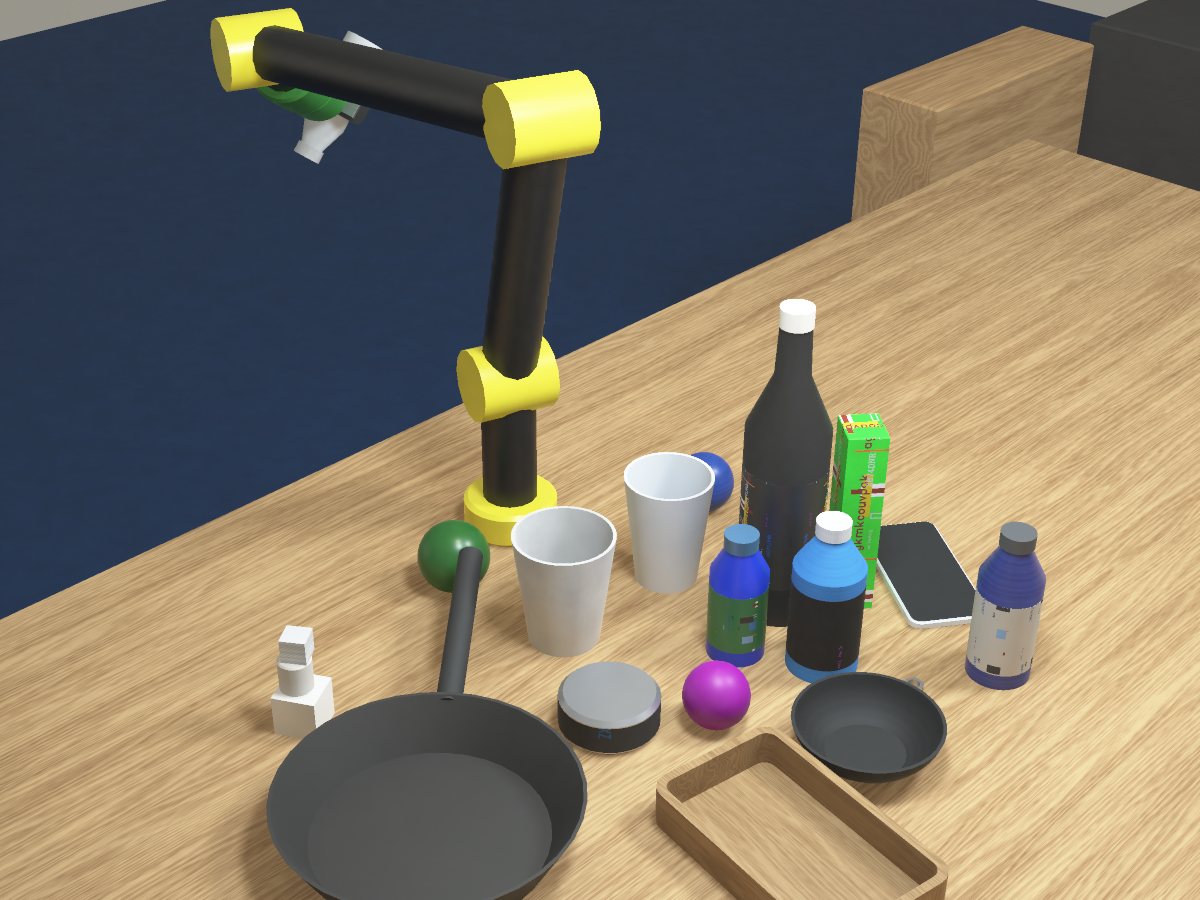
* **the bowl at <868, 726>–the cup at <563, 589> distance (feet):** 0.9
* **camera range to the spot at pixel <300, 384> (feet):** 12.3
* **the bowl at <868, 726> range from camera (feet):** 4.7
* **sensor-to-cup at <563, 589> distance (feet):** 4.8
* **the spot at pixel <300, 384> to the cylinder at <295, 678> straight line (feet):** 7.9
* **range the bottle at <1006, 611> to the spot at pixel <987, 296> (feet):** 2.5
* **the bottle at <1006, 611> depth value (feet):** 4.8
